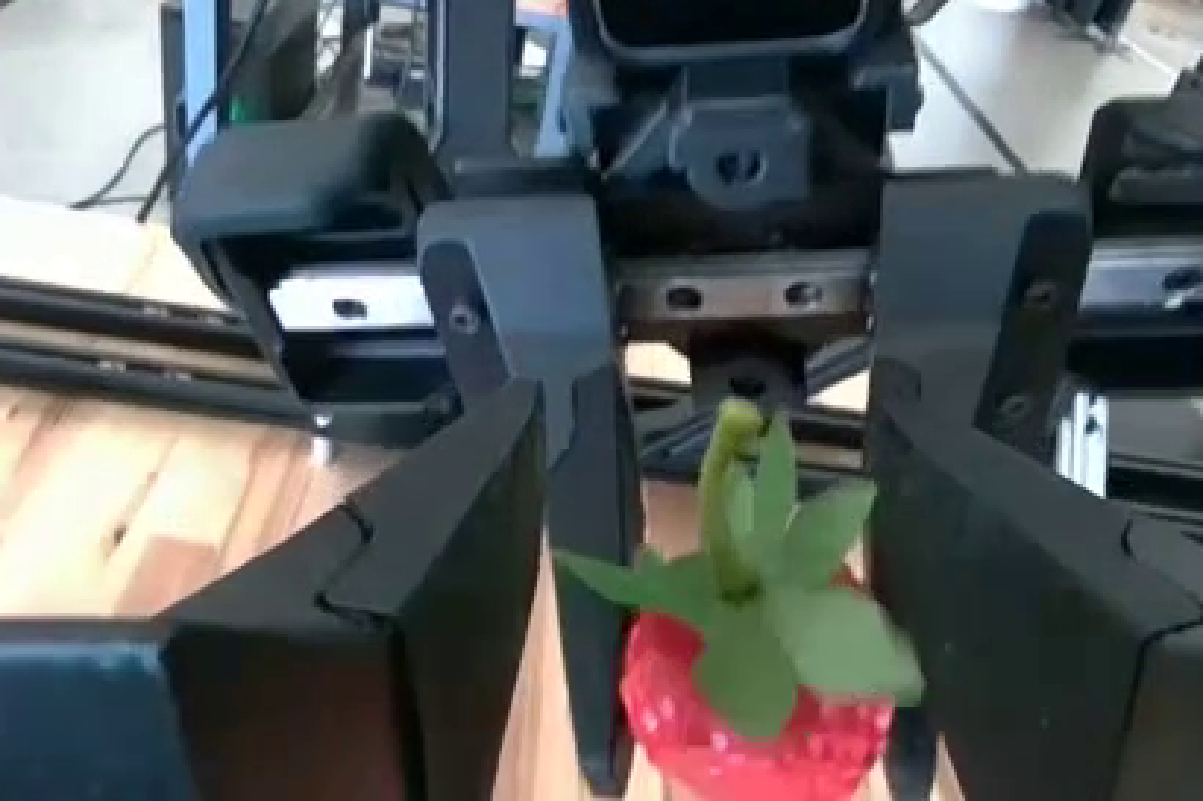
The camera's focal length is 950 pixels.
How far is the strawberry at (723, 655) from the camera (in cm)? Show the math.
Physical size ≈ 3.5 cm
Endpoints: (635, 733), (856, 539)
Apparent size = √((856 − 635)² + (733 − 539)²) = 294 px
Distance = focal length × physical size / apparent size = 950 × 3.5 / 294 = 11.3 cm
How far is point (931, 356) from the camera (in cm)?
14.4
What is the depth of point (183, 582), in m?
0.45
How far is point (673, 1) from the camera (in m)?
0.14
